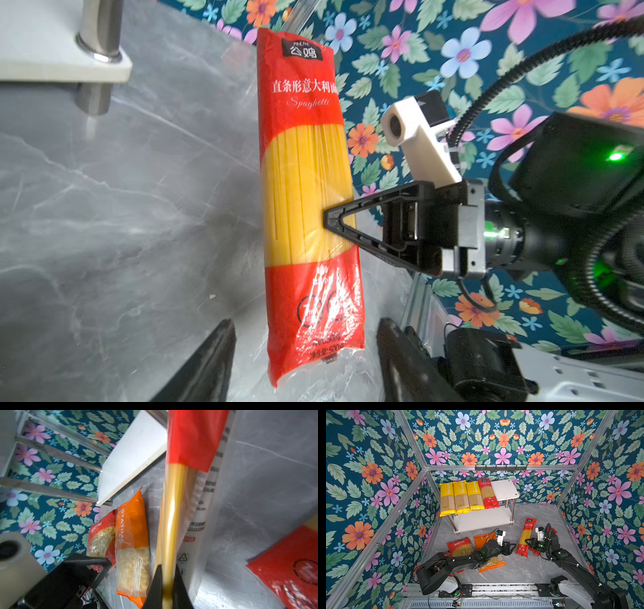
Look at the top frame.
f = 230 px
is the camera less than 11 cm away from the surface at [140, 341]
No.
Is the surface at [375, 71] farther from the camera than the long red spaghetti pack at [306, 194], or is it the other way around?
The surface at [375, 71].
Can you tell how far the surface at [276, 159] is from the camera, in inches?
7.2 in.
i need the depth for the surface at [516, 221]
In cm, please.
17.3 cm.
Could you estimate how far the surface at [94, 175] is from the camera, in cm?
20.8 cm.
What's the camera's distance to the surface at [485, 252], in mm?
168 mm.
